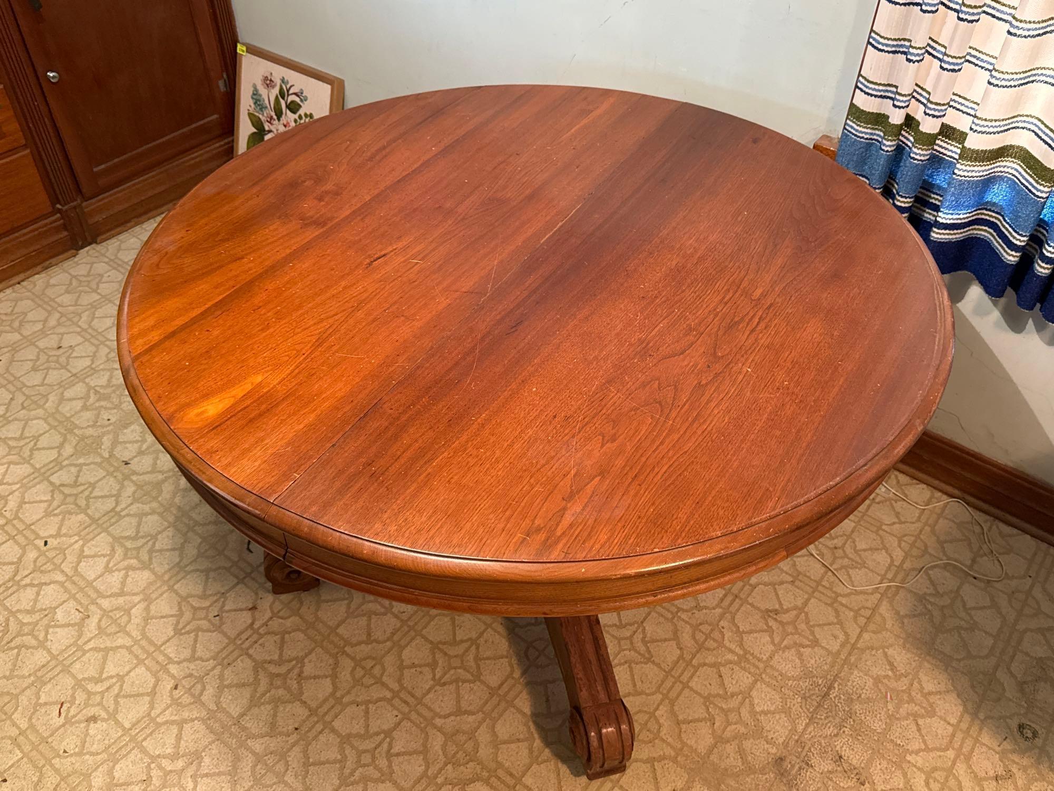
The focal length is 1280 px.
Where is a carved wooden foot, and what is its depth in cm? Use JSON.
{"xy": [591, 695], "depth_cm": 205.1}
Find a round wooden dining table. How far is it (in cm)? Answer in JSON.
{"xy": [534, 357], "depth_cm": 177.9}
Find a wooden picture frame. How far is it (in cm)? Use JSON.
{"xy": [278, 95], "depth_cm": 321.5}
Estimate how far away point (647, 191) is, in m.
2.031
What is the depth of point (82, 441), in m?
2.624
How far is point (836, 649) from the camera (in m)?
2.290
